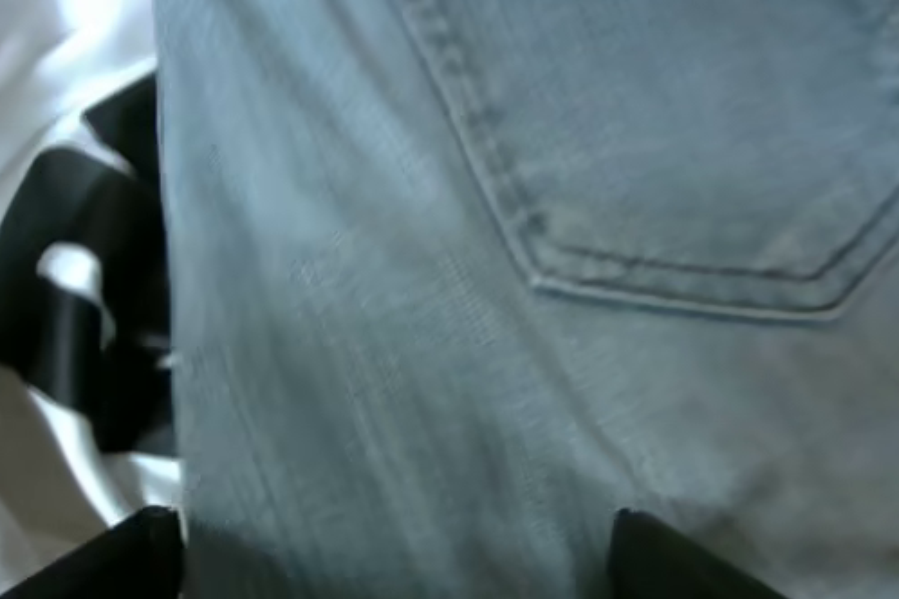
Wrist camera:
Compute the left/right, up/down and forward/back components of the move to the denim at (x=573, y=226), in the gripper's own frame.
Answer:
right 4.2 cm / up 3.3 cm / forward 6.7 cm
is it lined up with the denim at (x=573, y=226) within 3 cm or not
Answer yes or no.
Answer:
no
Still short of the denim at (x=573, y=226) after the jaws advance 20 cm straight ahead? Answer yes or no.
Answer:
no
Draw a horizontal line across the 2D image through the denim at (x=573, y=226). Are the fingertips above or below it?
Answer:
below
